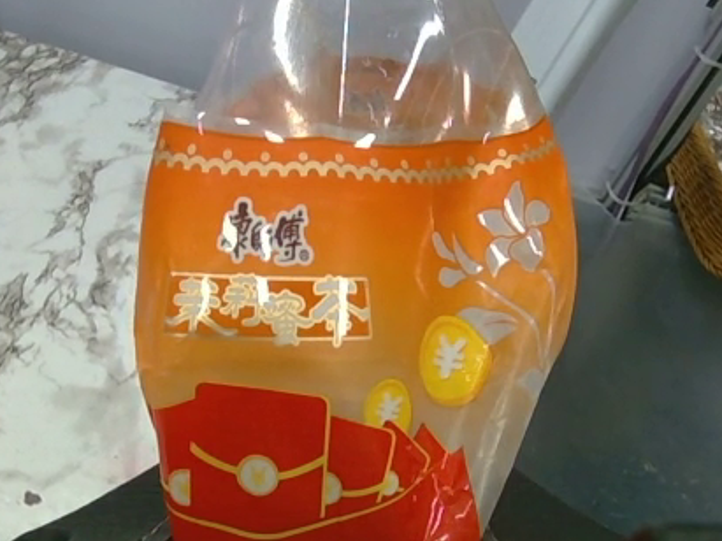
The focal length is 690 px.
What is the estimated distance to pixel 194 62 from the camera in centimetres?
73.4

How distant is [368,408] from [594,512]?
1.486ft

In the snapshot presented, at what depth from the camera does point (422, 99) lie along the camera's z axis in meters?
0.086

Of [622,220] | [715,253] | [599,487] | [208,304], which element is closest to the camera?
[208,304]

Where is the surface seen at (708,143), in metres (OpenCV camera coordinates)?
(0.391, -0.143, 0.775)

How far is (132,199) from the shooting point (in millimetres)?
564

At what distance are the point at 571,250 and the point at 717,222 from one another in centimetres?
70.4

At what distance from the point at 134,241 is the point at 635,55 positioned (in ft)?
1.676

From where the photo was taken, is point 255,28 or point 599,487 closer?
point 255,28

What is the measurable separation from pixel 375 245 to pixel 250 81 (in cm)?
2.5

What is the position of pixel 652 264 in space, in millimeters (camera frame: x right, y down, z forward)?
(309, -6, 723)

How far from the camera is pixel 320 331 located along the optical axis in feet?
0.236

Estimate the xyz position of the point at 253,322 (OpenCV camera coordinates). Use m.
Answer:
(-0.011, 0.005, 0.071)

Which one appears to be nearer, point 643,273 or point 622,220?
point 643,273

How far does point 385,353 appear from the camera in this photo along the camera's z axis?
0.243ft

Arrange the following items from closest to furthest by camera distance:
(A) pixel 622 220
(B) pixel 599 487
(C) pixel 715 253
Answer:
1. (B) pixel 599 487
2. (C) pixel 715 253
3. (A) pixel 622 220

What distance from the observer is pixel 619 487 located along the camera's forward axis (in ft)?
1.603

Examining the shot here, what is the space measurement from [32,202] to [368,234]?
51.8cm

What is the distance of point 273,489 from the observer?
2.87 inches

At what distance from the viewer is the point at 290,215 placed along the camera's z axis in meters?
0.074

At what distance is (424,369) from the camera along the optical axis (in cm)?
7.6

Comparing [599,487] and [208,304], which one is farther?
[599,487]

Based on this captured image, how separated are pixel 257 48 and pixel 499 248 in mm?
38
